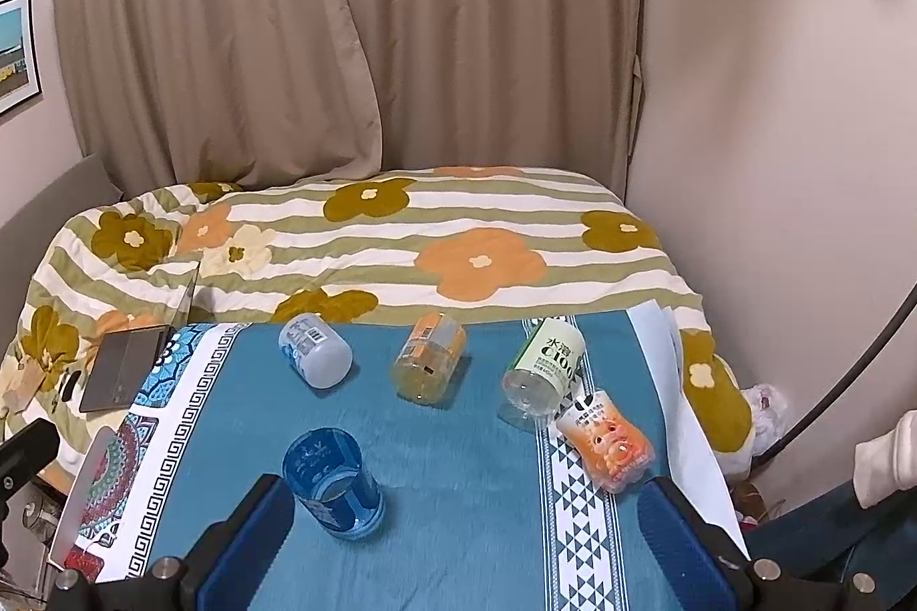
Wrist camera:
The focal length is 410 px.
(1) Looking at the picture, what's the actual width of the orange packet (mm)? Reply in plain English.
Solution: The orange packet has a width of 52mm.
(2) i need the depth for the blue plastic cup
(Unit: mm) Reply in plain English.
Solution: The blue plastic cup appears at a camera distance of 325mm.
